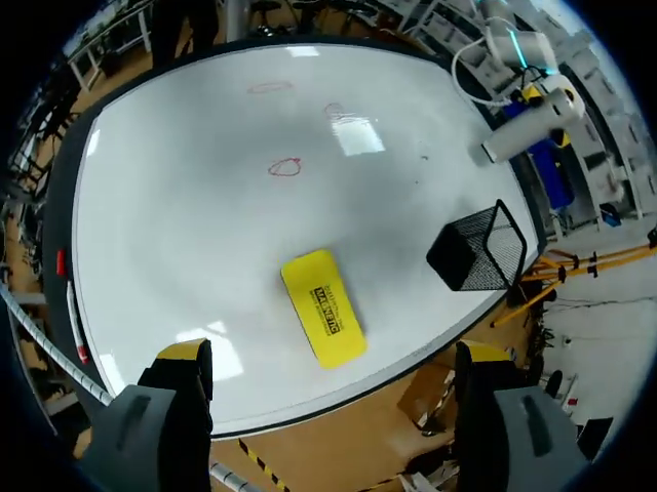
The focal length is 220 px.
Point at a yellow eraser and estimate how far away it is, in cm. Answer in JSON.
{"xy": [311, 277], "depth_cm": 19.2}
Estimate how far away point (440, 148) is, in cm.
30.4
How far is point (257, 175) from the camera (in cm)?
22.1
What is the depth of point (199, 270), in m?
0.190
